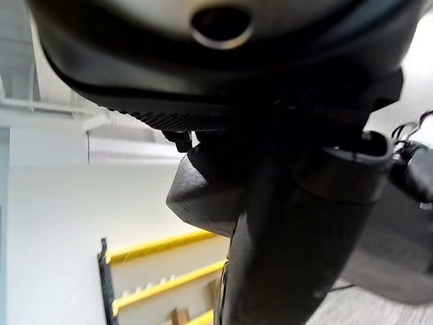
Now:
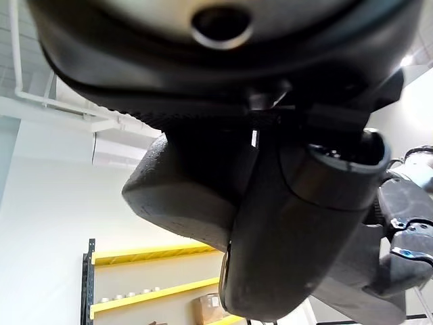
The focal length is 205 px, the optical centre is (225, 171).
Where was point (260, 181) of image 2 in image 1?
on the gripper
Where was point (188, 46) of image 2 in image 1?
on the gripper
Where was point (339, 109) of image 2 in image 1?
on the gripper
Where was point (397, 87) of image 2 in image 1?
on the gripper
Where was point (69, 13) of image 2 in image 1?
on the gripper
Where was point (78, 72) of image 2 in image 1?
on the gripper
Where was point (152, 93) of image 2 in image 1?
on the gripper
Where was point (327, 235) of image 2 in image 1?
on the gripper
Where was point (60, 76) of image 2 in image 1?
on the gripper
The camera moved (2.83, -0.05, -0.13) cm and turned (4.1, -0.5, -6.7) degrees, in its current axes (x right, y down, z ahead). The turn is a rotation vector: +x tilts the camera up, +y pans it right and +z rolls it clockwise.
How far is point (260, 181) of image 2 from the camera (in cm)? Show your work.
Same point in image 1: it moves with the camera, so can't triangulate
Depth by eye ≈ 8.1 cm
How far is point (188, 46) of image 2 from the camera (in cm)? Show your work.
Same point in image 1: it moves with the camera, so can't triangulate
Depth by eye ≈ 5.4 cm
